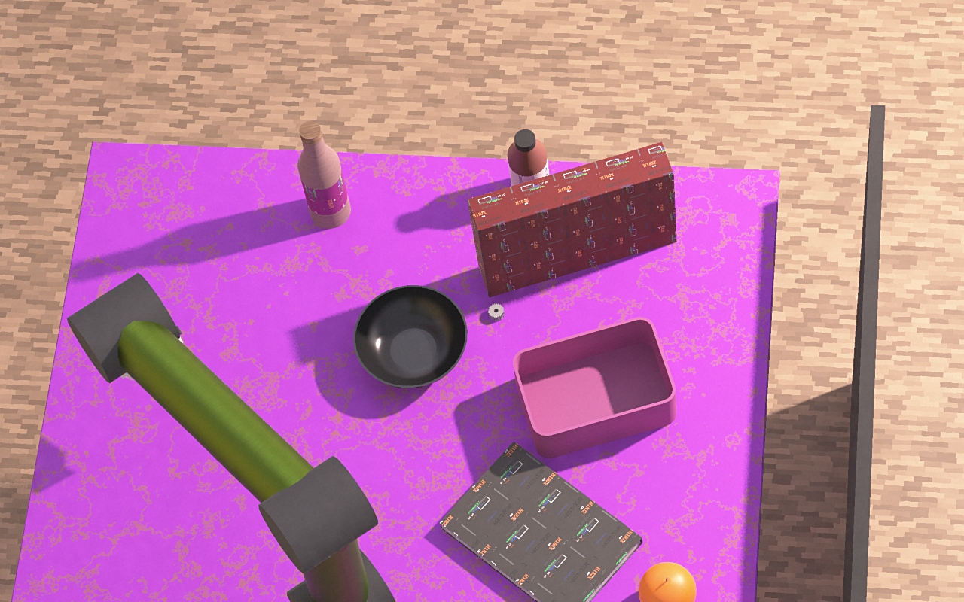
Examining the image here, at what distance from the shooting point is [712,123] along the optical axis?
523.4 centimetres

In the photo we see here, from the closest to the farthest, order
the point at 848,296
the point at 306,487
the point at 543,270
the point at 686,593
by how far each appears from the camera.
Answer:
the point at 306,487, the point at 686,593, the point at 543,270, the point at 848,296

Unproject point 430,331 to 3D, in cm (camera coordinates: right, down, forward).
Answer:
(-7.3, 4.3, 427.6)

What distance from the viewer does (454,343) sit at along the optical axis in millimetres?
4250

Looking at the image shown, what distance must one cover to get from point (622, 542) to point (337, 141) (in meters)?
1.409

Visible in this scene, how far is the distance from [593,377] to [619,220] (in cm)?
22.4

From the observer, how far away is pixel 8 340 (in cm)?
514.6

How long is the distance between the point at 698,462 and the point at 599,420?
0.512 feet

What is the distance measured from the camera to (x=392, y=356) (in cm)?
426.3

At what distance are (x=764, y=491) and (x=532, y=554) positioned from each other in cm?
90.7

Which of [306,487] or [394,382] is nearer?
[306,487]

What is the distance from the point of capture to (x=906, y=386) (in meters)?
4.973

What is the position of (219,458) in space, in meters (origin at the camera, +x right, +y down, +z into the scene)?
(-0.323, 0.194, 3.691)

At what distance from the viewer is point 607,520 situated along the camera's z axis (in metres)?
4.104

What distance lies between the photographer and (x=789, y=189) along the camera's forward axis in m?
5.161

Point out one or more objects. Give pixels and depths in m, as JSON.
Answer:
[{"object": "gear", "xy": [496, 312], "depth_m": 4.272}, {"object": "book", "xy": [540, 530], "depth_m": 4.104}]

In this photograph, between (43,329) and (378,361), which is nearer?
(378,361)

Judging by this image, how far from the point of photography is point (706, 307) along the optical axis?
4264mm
